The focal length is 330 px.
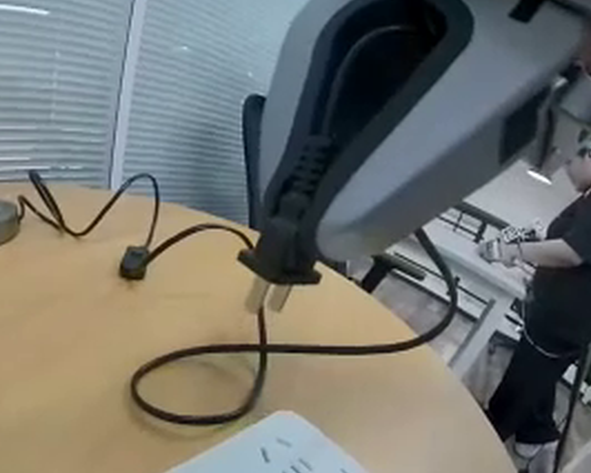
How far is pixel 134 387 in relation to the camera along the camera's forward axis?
0.156 m

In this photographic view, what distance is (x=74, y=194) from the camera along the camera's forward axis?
1.879 ft

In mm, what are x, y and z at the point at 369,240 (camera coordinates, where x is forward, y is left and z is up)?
(100, -21, -1)

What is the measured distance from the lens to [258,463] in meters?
0.118

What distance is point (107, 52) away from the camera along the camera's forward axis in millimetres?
709

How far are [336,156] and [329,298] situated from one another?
13.23 inches

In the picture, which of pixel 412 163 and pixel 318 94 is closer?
pixel 412 163

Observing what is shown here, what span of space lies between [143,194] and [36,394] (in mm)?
878

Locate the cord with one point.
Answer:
[198, 389]

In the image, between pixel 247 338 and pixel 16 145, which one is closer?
pixel 247 338

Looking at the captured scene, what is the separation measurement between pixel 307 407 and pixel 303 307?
166mm

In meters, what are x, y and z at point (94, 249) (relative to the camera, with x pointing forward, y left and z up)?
(0.339, 0.224, -0.005)

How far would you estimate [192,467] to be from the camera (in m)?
0.102

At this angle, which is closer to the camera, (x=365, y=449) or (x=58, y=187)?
(x=365, y=449)

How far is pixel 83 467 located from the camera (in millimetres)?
100

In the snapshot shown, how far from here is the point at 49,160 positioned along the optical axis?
2.169 feet

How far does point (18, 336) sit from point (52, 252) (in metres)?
0.169

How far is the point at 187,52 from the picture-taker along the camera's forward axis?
0.899m
